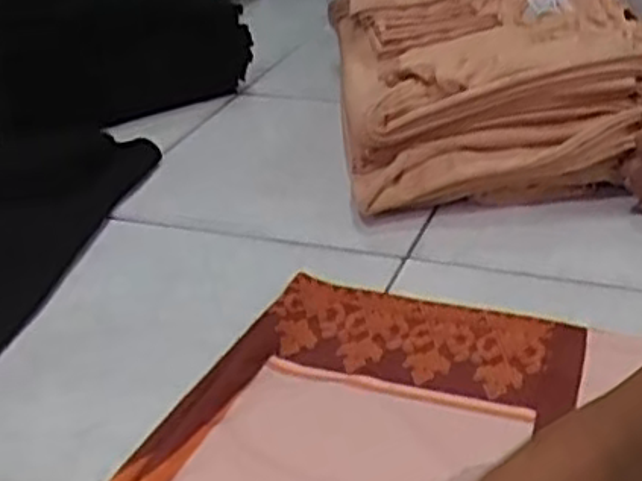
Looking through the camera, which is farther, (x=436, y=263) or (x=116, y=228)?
(x=116, y=228)

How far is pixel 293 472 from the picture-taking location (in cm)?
67.7

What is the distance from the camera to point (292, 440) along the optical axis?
2.326 ft

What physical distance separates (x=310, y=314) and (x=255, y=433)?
0.500 ft

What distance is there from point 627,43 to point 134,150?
619mm

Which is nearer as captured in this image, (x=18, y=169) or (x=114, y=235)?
(x=114, y=235)

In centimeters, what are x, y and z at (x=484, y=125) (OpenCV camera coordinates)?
(17.1, -12.1, 92.2)

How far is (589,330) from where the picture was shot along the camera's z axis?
2.593 feet

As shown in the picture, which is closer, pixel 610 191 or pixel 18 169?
pixel 610 191

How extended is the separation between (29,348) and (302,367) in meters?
0.263

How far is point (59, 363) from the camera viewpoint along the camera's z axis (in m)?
0.841

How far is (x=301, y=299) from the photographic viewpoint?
2.776 feet

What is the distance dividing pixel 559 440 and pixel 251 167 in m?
0.991

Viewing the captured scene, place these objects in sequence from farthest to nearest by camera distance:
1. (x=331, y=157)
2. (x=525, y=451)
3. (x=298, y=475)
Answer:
1. (x=331, y=157)
2. (x=298, y=475)
3. (x=525, y=451)

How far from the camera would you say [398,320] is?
0.828m

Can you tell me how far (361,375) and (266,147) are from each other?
61.8cm

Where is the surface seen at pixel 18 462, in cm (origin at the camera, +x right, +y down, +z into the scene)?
(-24.2, 17.8, 73.0)

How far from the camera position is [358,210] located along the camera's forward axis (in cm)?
103.5

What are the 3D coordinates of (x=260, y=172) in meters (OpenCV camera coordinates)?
(-0.089, -0.101, 1.319)

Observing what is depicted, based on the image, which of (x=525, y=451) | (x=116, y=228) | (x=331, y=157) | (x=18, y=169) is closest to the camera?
(x=525, y=451)

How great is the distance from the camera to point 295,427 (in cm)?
72.2

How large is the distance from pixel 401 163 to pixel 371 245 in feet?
0.323

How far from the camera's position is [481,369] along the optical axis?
756 millimetres
